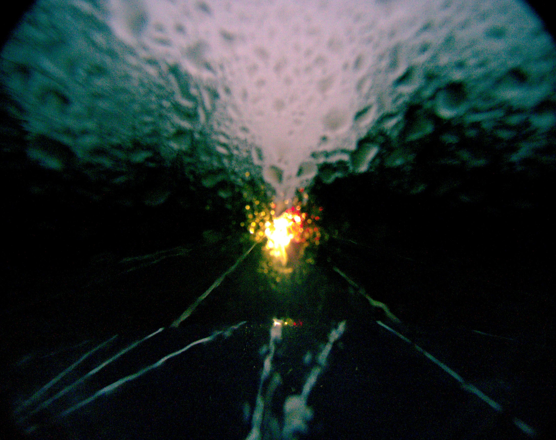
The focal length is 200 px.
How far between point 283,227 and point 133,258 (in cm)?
3017

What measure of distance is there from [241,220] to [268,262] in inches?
1350

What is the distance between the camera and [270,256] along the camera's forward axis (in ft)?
30.1

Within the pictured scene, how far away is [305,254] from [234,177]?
2408 centimetres

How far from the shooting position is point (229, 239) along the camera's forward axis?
63.2ft

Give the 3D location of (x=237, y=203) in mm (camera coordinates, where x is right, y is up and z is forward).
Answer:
(-8613, 3853, 40747)

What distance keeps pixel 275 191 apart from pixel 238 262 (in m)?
72.2

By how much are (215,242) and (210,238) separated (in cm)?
482

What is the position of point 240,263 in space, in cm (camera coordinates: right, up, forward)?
(-153, -165, 781)

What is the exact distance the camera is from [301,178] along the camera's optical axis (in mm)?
70677

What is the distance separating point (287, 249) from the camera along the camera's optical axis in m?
10.9

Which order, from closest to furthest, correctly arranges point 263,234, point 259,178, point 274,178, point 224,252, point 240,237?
point 224,252 → point 240,237 → point 263,234 → point 259,178 → point 274,178

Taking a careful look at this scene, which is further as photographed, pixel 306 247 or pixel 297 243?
pixel 297 243

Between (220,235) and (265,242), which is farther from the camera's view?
(220,235)

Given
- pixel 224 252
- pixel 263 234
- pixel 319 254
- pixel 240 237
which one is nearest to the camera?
pixel 319 254

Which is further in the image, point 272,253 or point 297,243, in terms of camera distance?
point 297,243

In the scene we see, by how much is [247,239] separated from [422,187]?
68.7 feet

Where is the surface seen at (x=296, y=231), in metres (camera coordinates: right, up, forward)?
(4.17, -2.36, 46.93)

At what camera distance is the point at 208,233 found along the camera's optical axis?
77.2 feet

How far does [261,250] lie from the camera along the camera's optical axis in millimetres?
10895

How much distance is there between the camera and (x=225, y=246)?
14.1m

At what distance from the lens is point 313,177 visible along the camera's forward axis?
70.3 metres

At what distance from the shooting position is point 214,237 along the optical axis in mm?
22266
